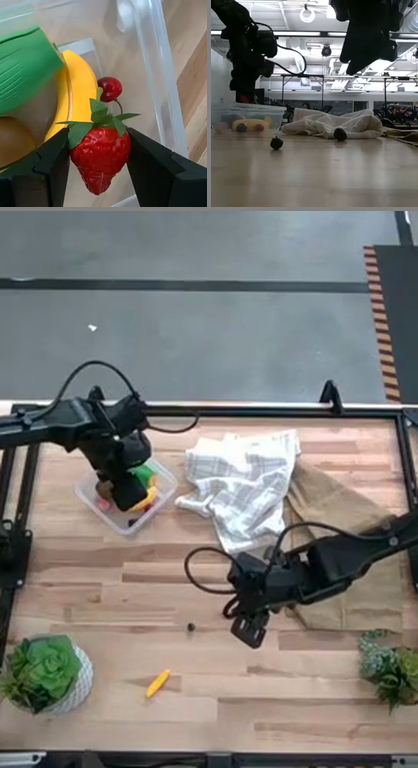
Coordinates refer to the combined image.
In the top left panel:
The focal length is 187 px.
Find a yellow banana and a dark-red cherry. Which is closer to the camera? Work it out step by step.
Yellow banana: pixel (76, 86), depth ~ 14.7 cm
Dark-red cherry: pixel (110, 88), depth ~ 16.9 cm
Compare the depths: 14.7 < 16.9
Closer: yellow banana
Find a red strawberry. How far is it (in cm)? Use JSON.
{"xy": [99, 158], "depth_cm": 8.5}
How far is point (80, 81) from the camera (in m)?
0.147
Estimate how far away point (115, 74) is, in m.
0.190
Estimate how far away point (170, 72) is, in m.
0.205
